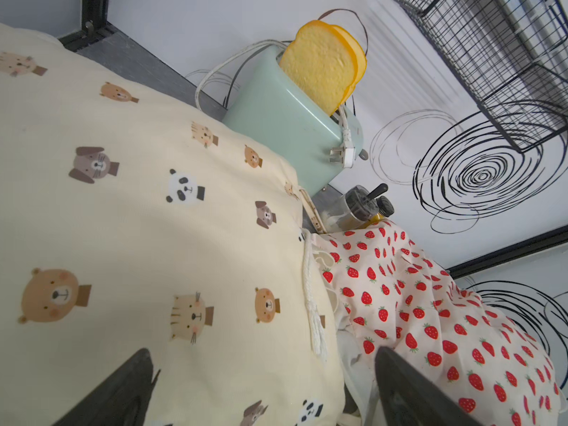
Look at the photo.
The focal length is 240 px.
the surface at (x=526, y=381) range from camera (mm) = 350
far object the surface at (x=70, y=224) vs the surface at (x=151, y=41) = surface at (x=151, y=41)
the surface at (x=30, y=53)–the surface at (x=241, y=222) distance (mm) = 201
the surface at (x=241, y=222) z-depth (mm) = 219
the surface at (x=164, y=54) vs the surface at (x=30, y=53) farther = surface at (x=164, y=54)
Distance (the surface at (x=359, y=292), the surface at (x=164, y=54)) (mm) = 572
the surface at (x=359, y=292) camera distance (mm) = 379
